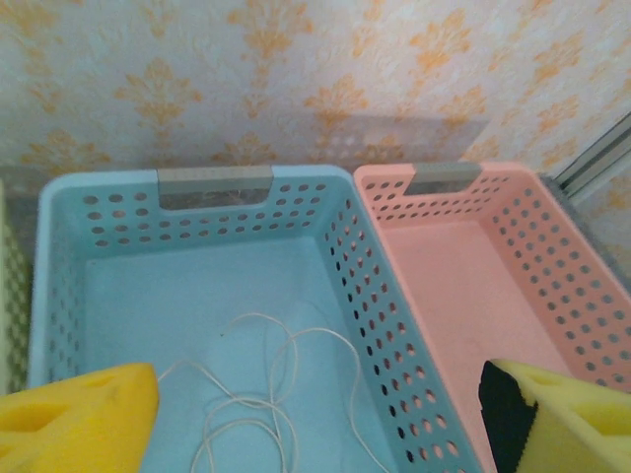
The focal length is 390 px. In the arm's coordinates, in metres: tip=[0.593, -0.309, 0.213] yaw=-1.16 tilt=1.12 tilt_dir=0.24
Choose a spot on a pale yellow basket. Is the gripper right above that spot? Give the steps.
Pale yellow basket: pixel (16, 266)
Going straight down, the gripper lands at: (217, 467)
Error right in the picture ≈ -0.131 m
Error up in the picture ≈ 0.087 m
Picture right, in the arm's axes = (cos(yaw), sin(yaw)) = (cos(-1.16), sin(-1.16)) = (0.399, -0.917)
Picture up, in the arm's axes = (-sin(yaw), cos(yaw)) = (0.917, 0.399)
Move = error right × picture right + error up × picture up = -0.131 × (0.399, -0.917) + 0.087 × (0.917, 0.399) = (0.028, 0.155) m
Goal = tip + move = (0.593, -0.309) + (0.028, 0.155) = (0.621, -0.154) m
Length of the move = √(0.028² + 0.155²) = 0.158 m
Lined up (within 0.02 m)? 0.158 ≥ 0.02, so no
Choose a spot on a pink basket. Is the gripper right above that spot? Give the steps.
Pink basket: pixel (503, 280)
Going straight down, the gripper lands at: (217, 467)
Error right in the picture ≈ 0.267 m
Error up in the picture ≈ 0.176 m
Picture right, in the arm's axes = (cos(yaw), sin(yaw)) = (cos(-1.16), sin(-1.16)) = (0.399, -0.917)
Picture up, in the arm's axes = (-sin(yaw), cos(yaw)) = (0.917, 0.399)
Move = error right × picture right + error up × picture up = 0.267 × (0.399, -0.917) + 0.176 × (0.917, 0.399) = (0.268, -0.175) m
Goal = tip + move = (0.593, -0.309) + (0.268, -0.175) = (0.861, -0.484) m
Length of the move = √(0.268² + (-0.175)²) = 0.320 m
Lined up (within 0.02 m)? 0.320 ≥ 0.02, so no
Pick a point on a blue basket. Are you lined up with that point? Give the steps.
Blue basket: pixel (141, 281)
Going straight down, the gripper lands at: (217, 467)
Error right in the picture ≈ -0.073 m
Error up in the picture ≈ 0.119 m
Picture right, in the arm's axes = (cos(yaw), sin(yaw)) = (cos(-1.16), sin(-1.16)) = (0.399, -0.917)
Picture up, in the arm's axes = (-sin(yaw), cos(yaw)) = (0.917, 0.399)
Move = error right × picture right + error up × picture up = -0.073 × (0.399, -0.917) + 0.119 × (0.917, 0.399) = (0.080, 0.114) m
Goal = tip + move = (0.593, -0.309) + (0.080, 0.114) = (0.673, -0.195) m
Length of the move = √(0.080² + 0.114²) = 0.139 m
Lined up (within 0.02 m)? 0.139 ≥ 0.02, so no
